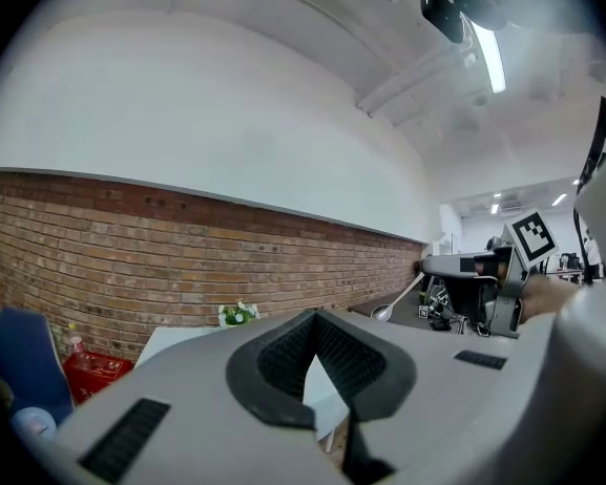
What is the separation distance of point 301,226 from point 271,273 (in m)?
0.363

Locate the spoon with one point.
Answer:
[403,295]

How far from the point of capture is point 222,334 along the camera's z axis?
2.94 inches

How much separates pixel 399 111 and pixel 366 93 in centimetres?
55.8

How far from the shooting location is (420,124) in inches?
62.33

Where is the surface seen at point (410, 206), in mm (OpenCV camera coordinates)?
(1328, -438, 1696)

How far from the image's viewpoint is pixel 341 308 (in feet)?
3.953

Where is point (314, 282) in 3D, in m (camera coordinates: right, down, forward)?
(0.079, 0.281, 1.080)

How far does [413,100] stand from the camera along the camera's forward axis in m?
1.246

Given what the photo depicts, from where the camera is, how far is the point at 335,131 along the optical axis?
1070 millimetres

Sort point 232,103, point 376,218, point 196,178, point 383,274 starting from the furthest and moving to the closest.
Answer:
point 383,274 > point 376,218 > point 232,103 > point 196,178

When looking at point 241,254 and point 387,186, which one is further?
point 387,186

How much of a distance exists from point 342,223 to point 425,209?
1902mm

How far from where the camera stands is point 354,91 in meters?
1.279

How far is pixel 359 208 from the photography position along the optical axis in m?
1.155

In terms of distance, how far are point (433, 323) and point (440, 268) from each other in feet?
3.154

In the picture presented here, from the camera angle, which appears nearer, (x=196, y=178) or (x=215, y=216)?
(x=196, y=178)

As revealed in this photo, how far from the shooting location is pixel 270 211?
3.067ft
